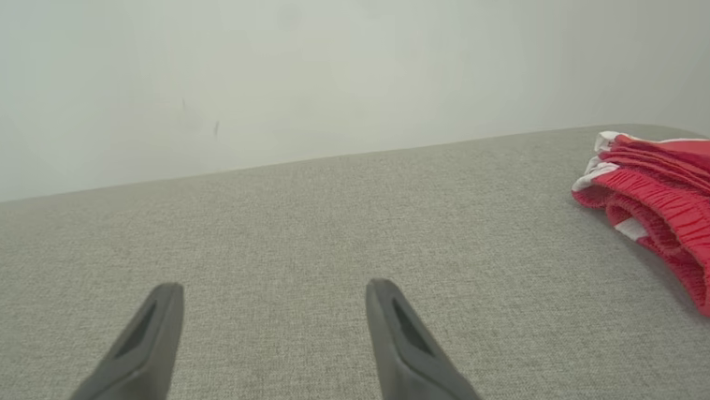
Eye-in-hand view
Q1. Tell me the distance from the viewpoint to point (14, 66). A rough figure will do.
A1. 53 cm or so.

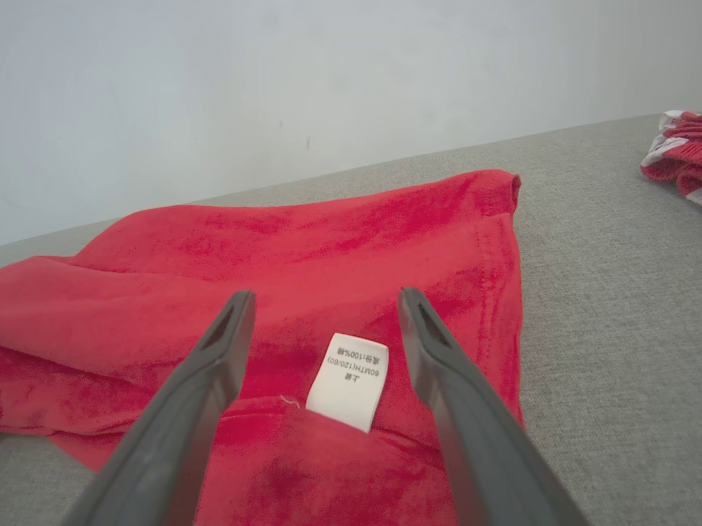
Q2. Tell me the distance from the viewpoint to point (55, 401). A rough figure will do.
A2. 16 cm or so.

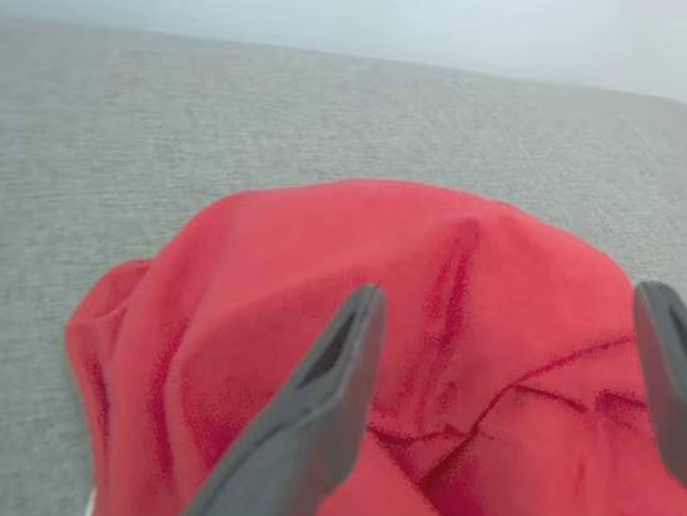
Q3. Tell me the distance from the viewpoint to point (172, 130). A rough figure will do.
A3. 27 cm or so.

